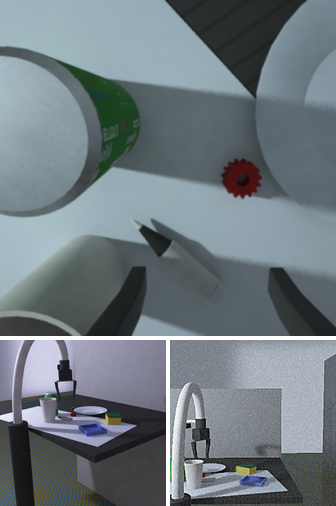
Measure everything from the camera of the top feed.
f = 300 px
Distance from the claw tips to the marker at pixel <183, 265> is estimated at 86 mm.
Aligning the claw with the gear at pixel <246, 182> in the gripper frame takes 35 mm right and 27 mm up.
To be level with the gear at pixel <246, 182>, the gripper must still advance 87 mm.
